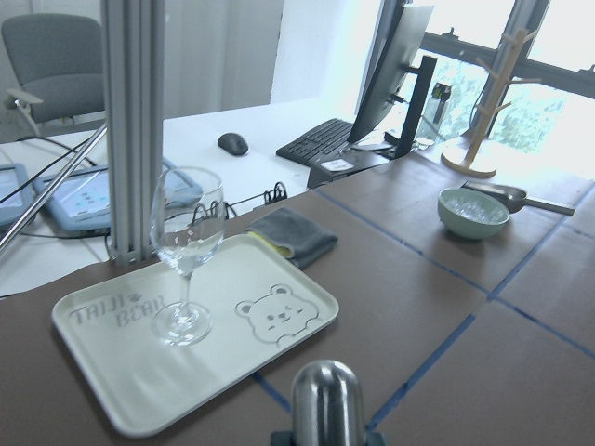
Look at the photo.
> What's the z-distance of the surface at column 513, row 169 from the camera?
approximately 122.6 centimetres
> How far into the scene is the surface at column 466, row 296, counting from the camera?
approximately 68.0 centimetres
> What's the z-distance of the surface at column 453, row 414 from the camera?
approximately 48.7 centimetres
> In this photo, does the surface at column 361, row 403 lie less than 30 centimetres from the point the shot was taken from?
yes
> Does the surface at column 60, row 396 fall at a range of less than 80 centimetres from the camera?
yes
